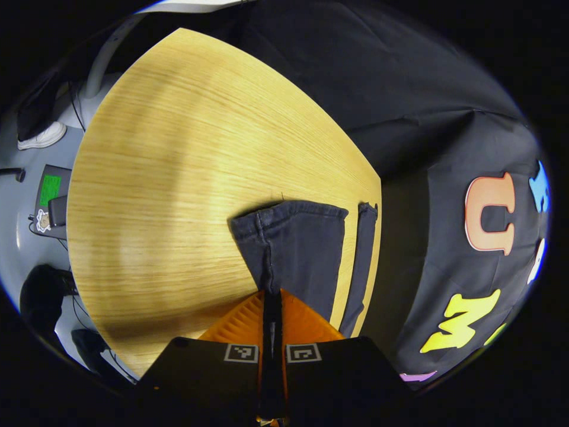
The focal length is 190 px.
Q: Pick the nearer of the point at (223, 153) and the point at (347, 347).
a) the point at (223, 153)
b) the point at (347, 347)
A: b
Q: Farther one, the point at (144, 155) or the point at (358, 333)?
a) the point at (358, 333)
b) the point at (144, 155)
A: a
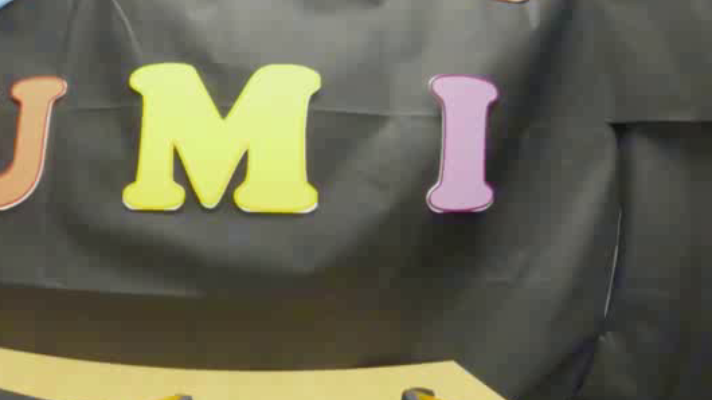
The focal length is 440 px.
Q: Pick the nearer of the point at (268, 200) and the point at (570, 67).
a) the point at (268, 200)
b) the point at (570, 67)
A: a
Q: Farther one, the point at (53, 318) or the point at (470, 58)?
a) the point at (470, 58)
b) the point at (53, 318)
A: a
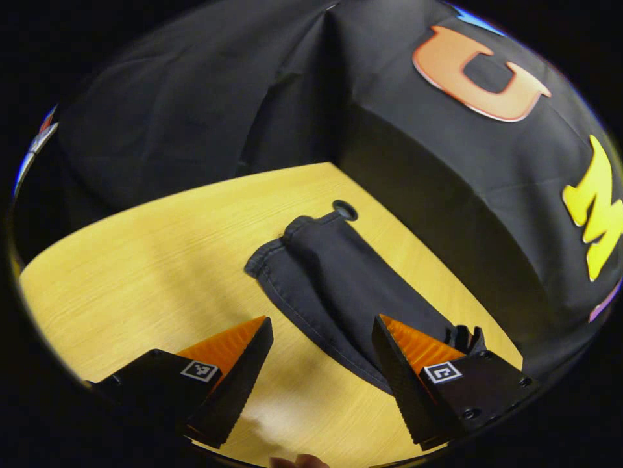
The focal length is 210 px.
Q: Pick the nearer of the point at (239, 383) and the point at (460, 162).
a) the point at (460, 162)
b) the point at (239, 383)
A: b
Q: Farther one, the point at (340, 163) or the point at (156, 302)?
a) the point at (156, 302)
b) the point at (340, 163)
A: b
